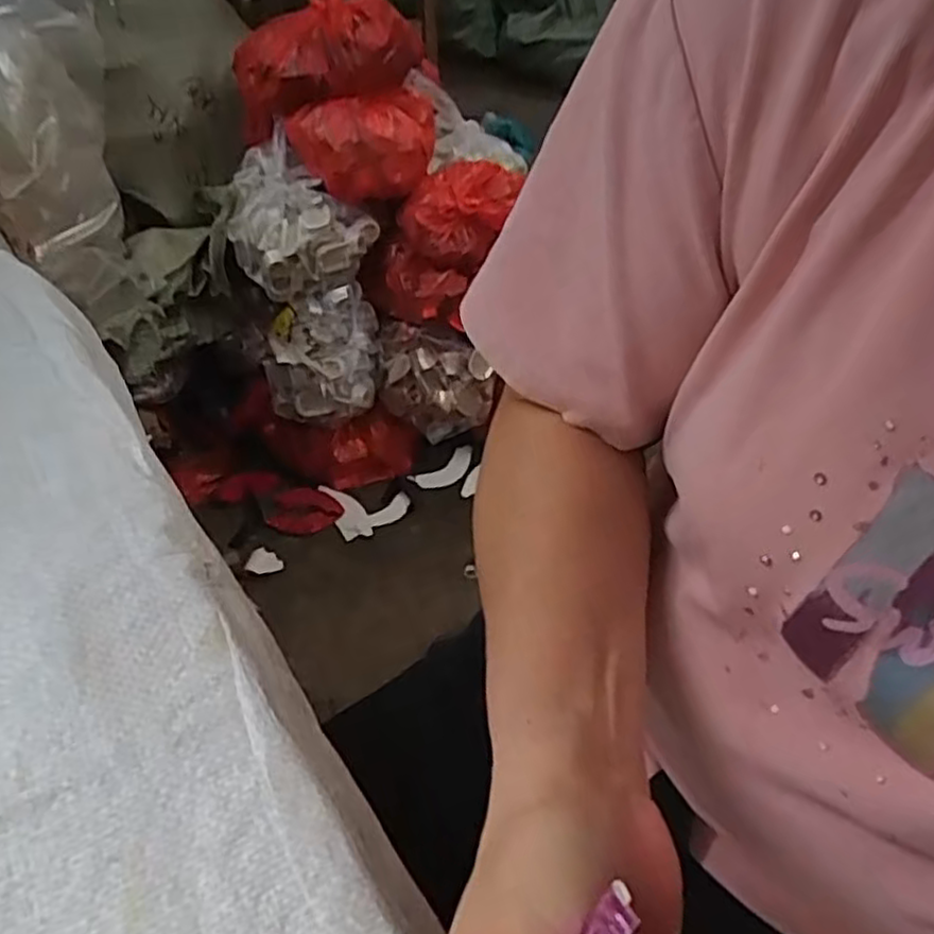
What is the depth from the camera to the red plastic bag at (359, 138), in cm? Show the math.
Edges: (285, 134), (435, 134)
Physical size parallel to the image plane ≈ 22.3 cm
Size in the image = 435 − 285 = 150 px
Focal length ≈ 760 px
Depth = focal length × physical size / size in the image = 760 × 22.3 / 150 = 113.0 cm
